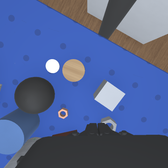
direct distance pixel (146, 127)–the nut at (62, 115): 158 mm
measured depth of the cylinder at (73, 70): 176 mm
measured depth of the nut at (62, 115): 207 mm
